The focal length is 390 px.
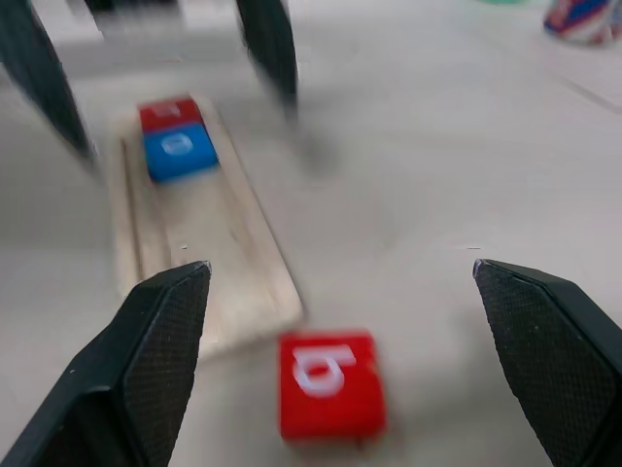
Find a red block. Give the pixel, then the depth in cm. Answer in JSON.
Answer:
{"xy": [167, 111], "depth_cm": 21.3}

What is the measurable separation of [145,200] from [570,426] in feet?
0.56

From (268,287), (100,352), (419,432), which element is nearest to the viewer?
(100,352)

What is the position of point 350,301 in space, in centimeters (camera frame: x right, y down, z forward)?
(1.6, 2.5, 13.9)

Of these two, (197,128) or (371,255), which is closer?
(371,255)

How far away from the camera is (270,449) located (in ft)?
0.34

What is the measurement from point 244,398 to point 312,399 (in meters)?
0.02

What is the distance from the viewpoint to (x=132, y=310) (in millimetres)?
68

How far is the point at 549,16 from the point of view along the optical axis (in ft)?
0.97

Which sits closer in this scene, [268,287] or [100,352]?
[100,352]

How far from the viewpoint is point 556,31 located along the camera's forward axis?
0.30 meters

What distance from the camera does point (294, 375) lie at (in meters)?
0.11

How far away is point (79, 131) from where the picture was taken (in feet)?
0.40

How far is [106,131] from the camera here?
8.53 inches

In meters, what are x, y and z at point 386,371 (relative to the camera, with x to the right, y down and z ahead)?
(0.025, 0.044, 0.120)

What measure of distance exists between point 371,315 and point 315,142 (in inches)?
4.20

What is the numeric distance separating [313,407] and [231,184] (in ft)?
0.37

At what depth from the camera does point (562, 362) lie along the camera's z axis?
0.219ft
